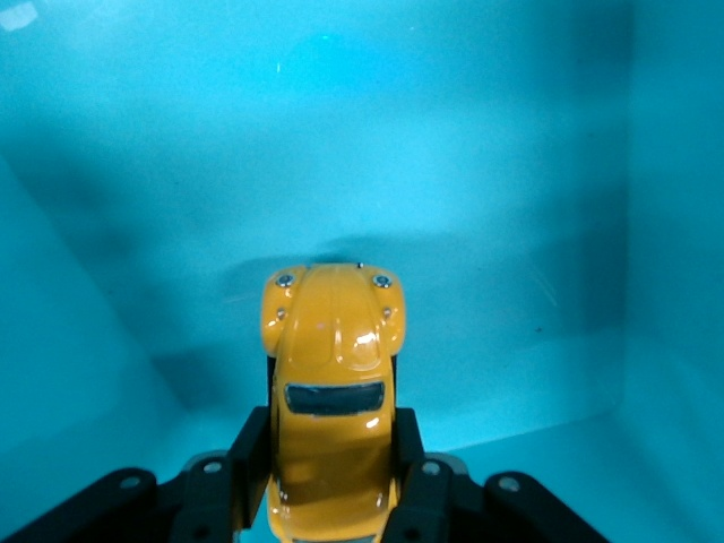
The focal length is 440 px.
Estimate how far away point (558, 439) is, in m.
0.241
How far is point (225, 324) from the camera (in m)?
0.198
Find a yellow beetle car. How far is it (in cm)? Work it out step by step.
Position in the image: (333, 317)
Opposite edges: (270, 403), (394, 403)
Size in pixels = 394 - 270 = 124 px
Real size ≈ 3.7 cm
Distance from the camera = focal length × real size / size in pixels = 440 × 3.7 / 124 = 13.1 cm
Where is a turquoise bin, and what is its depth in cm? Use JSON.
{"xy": [518, 155], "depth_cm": 16.7}
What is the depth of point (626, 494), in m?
0.211
